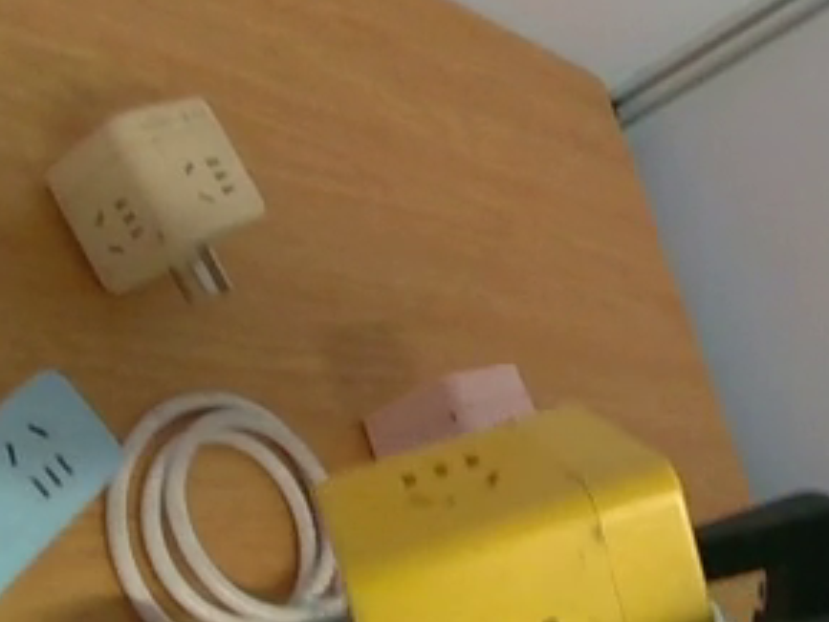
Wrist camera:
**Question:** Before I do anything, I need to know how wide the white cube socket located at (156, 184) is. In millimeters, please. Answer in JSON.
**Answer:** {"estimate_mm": 72}

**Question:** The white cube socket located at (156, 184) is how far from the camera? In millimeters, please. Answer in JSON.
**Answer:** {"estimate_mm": 428}

